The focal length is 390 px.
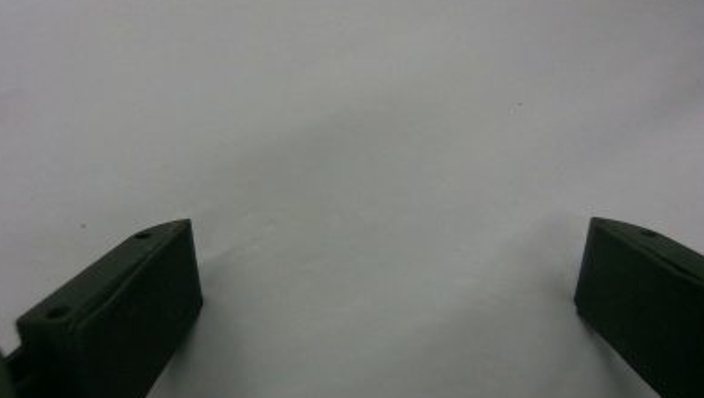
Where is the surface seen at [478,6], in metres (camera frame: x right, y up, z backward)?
(0.049, 0.074, -0.151)

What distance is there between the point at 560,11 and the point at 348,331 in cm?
14.3

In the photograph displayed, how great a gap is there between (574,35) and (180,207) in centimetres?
14.8

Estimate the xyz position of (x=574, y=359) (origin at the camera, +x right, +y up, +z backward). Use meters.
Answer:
(0.052, -0.037, -0.090)

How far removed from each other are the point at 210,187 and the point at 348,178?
0.128ft

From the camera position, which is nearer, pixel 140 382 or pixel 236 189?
pixel 140 382

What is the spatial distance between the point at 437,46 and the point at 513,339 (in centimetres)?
10.0

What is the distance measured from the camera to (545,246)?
0.103 metres

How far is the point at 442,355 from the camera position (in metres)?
0.090

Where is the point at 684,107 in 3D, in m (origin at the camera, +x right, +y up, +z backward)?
(0.109, 0.030, -0.127)

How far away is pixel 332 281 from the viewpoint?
9.9 cm

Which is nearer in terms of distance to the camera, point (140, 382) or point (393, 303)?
point (140, 382)

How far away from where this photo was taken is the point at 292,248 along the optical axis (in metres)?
0.103

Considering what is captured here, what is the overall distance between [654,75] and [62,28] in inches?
8.30

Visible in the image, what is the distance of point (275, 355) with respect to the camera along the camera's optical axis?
0.091 metres

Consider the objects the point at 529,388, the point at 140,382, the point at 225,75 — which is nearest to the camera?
the point at 140,382

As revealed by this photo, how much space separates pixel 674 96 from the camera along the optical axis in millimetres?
129

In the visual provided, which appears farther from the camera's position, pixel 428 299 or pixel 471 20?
pixel 471 20

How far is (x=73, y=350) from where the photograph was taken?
0.053 metres

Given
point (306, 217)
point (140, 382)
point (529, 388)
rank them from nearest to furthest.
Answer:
point (140, 382) → point (529, 388) → point (306, 217)

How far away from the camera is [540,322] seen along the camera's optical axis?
0.094 meters

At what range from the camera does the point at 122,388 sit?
6.1 centimetres

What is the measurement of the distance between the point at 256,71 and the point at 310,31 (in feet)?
0.087
